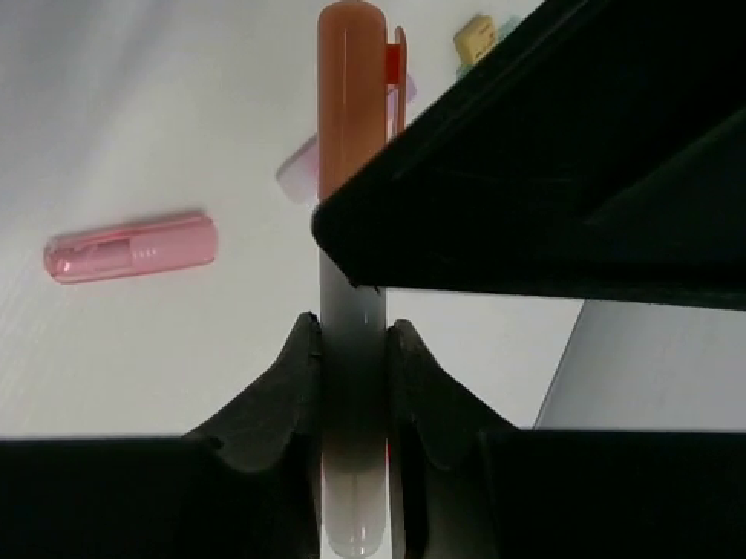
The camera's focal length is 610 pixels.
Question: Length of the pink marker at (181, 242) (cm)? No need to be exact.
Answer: Around 9 cm

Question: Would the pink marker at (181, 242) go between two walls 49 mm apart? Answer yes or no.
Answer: Yes

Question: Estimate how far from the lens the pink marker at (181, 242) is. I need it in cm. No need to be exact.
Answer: Around 32 cm

